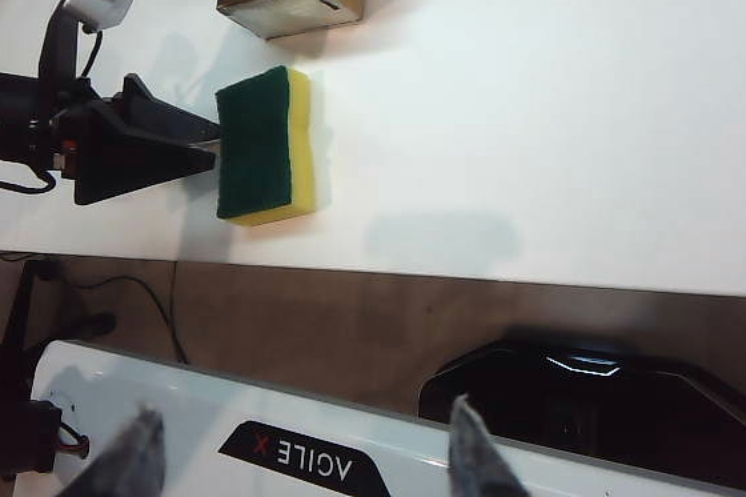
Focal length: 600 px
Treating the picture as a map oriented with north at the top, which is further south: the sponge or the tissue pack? The sponge.
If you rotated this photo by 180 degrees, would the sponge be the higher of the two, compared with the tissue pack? Yes.
